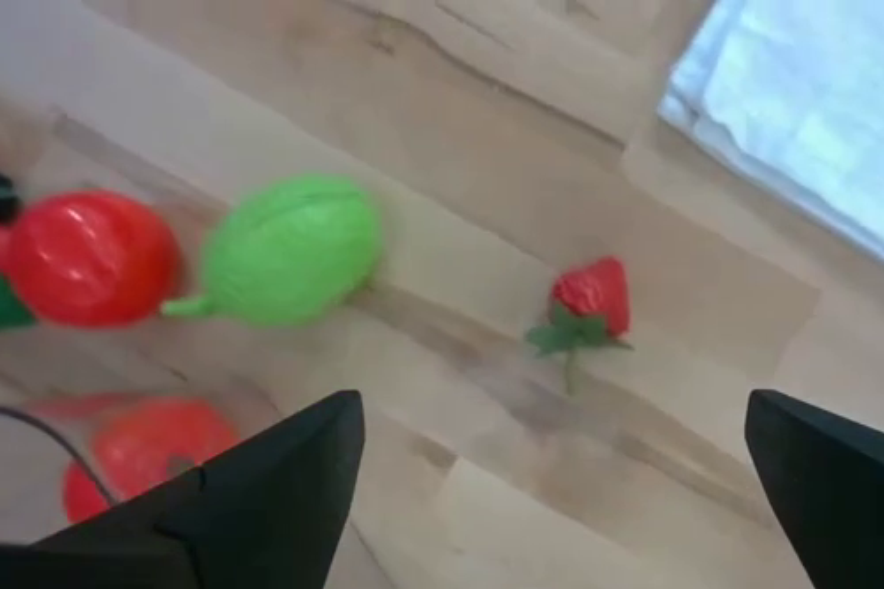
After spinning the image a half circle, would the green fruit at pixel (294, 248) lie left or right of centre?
right
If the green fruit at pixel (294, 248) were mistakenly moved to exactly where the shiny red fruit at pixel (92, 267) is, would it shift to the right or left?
left
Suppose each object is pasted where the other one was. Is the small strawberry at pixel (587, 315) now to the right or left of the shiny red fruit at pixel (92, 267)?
left
